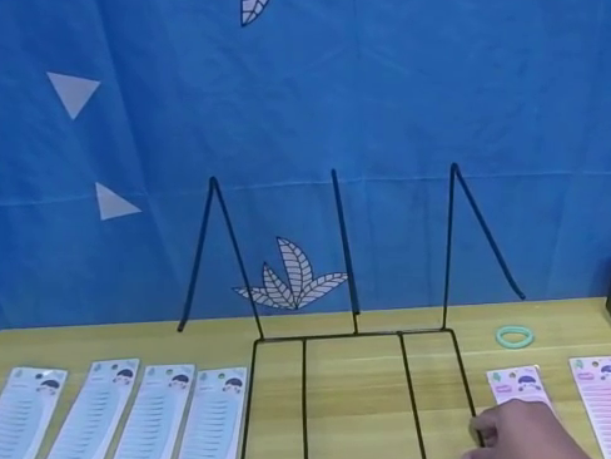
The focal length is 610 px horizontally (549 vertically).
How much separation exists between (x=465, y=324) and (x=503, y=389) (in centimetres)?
12.1

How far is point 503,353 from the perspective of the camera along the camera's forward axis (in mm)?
730

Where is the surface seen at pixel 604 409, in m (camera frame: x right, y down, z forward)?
(0.337, 0.226, 0.643)

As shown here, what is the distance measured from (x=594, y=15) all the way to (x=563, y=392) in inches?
17.84

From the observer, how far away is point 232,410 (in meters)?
0.70

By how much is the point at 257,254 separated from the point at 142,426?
25.3 cm

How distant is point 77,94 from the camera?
0.66 metres

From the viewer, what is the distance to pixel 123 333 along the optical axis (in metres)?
0.84

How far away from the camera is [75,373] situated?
779 millimetres

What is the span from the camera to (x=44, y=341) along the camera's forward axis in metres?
0.83

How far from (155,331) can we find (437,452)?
41.1cm

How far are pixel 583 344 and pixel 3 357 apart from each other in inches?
28.71

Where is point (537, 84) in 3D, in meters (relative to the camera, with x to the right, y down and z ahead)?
(0.244, -0.170, 0.625)

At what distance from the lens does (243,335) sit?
31.53 inches

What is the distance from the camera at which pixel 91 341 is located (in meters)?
0.83

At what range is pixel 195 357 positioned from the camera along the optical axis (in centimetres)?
78.2

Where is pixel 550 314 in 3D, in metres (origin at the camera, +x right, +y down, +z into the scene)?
(0.329, 0.127, 0.784)
